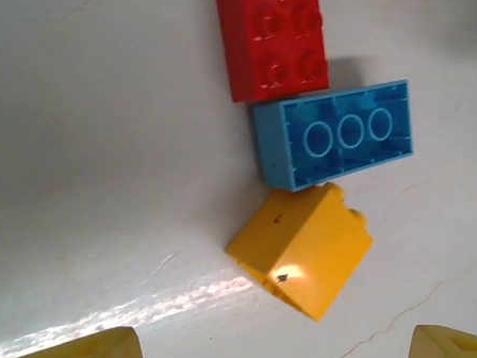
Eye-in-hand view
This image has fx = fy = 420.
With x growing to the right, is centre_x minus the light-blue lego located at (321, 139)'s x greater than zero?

no

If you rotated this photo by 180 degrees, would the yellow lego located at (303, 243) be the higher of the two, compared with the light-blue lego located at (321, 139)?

yes

